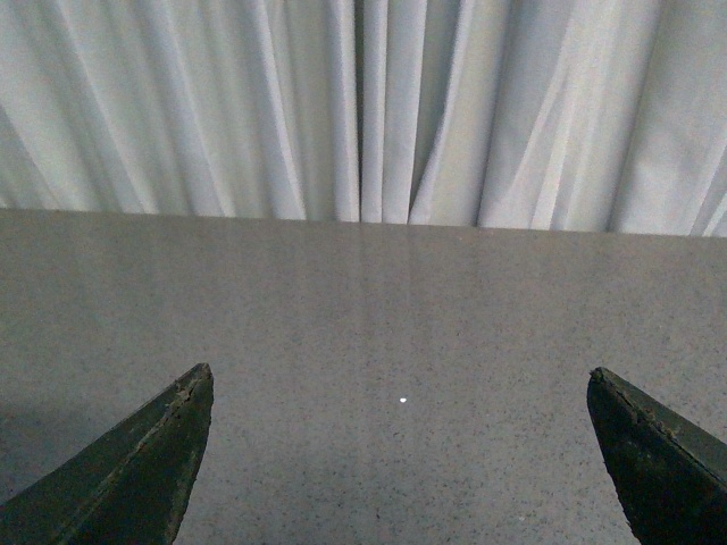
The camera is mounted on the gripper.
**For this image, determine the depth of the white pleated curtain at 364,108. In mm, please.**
Roughly 596 mm.

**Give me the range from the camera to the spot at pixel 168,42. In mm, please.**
593 mm.

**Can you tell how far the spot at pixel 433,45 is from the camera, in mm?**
It's about 536 mm away.

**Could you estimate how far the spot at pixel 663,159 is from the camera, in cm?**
56.5 cm or so.

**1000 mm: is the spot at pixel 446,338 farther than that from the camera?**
No.

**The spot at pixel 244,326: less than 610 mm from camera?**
Yes.

